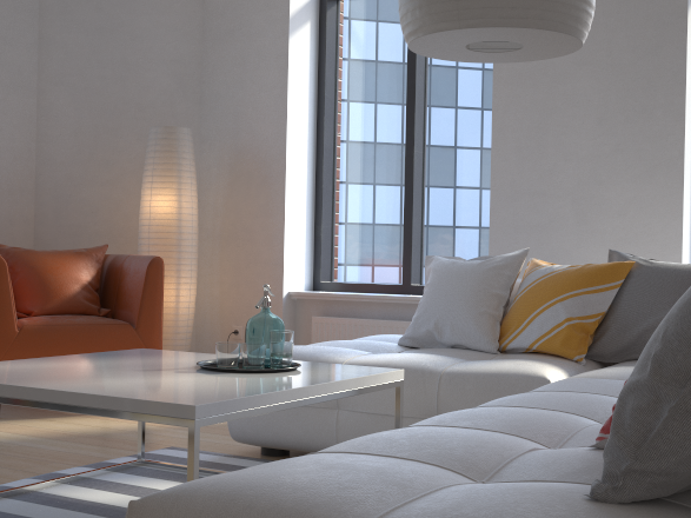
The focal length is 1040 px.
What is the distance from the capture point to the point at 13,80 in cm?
613

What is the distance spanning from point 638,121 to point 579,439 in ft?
10.7

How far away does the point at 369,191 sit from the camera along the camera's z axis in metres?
6.48

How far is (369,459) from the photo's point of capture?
6.18 ft

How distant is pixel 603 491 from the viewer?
1.55 metres

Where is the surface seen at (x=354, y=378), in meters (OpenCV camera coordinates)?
(0.03, 0.35, 3.08)

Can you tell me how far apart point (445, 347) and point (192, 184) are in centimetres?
228

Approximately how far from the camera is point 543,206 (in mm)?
5440

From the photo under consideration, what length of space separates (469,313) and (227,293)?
96.4 inches

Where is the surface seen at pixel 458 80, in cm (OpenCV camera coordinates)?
(67, -106, 619)

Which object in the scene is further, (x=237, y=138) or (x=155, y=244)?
(x=237, y=138)

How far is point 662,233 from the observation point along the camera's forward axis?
5.14m

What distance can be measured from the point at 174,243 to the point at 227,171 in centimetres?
69

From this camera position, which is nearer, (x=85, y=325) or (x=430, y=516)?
(x=430, y=516)

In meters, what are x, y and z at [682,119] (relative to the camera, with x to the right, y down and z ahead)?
(1.64, -0.68, 5.10)

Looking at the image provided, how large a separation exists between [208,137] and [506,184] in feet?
6.55

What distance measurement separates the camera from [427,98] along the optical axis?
629cm

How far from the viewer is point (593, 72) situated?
5322mm

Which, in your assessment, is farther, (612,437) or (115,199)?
(115,199)

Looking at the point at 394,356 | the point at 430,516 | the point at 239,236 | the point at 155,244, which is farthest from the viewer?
the point at 239,236

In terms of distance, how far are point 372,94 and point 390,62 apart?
0.73 feet

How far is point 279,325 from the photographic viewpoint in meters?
3.32

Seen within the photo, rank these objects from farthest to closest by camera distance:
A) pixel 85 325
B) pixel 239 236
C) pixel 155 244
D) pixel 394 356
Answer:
pixel 239 236 > pixel 155 244 > pixel 85 325 > pixel 394 356
